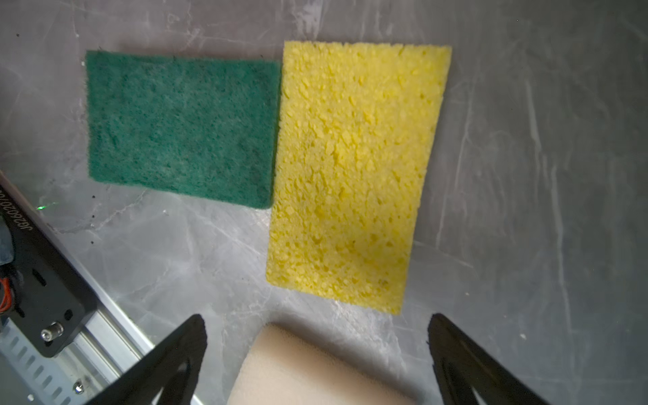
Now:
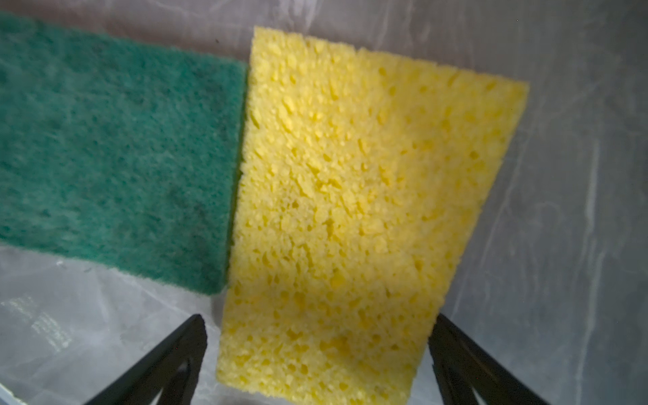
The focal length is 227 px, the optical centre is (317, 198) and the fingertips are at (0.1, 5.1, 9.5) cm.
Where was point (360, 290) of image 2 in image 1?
[359, 200]
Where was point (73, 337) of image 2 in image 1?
[169, 267]
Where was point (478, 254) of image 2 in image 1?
[452, 178]
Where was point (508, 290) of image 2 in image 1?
[482, 205]
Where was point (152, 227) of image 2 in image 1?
[228, 166]
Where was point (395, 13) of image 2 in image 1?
[368, 20]
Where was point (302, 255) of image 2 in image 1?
[319, 178]
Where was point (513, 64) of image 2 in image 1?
[453, 38]
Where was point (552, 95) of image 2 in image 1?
[485, 53]
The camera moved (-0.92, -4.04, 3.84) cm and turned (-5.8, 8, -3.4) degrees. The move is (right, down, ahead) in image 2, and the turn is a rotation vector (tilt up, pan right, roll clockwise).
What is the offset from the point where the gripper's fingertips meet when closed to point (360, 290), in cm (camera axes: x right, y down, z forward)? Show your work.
In image 1: (359, 200)
Lens distortion: small
With the camera's turn undone = (359, 200) rotated by (5.8, -8, 3.4) degrees = (327, 179)
Shift in y = 179 − 290 = -111 px
Pixels from centre = 179 − 198 = -19 px
Depth = (focal length × move down − pixels from centre × move ahead) / shift = (227 × (-4.04) − (-19) × 3.84) / (-111) = (-917.08 − (-72.96)) / (-111) = -844.12 / (-111) = 7.6 cm
Right of the camera ≈ 1.5 cm
Down from the camera ≈ 2.9 cm
From the fingertips = (right, down, depth) − fingertips = (1.5, 2.9, 7.6) − (0.1, 5.1, 9.5) = (1.4, -2.2, -1.9) cm
Between the fingers? no
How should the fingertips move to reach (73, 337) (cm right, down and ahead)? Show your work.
In image 1: (169, 267)
Lens distortion: small
With the camera's turn undone = (169, 267) rotated by (5.8, -8, 3.4) degrees = (120, 238)
Shift in y = 238 − 337 = -99 px
Pixels from centre = 238 − 198 = 40 px
Depth = (focal length × move down − pixels from centre × move ahead) / shift = (227 × (-4.04) − 40 × 3.84) / (-99) = (-917.08 − 153.6) / (-99) = -1070.68 / (-99) = 10.8 cm
Right of the camera ≈ -11.6 cm
Down from the camera ≈ 6.2 cm
From the fingertips = (right, down, depth) − fingertips = (-11.6, 6.2, 10.8) − (0.1, 5.1, 9.5) = (-11.7, 1.1, 1.3) cm
Between the fingers? no
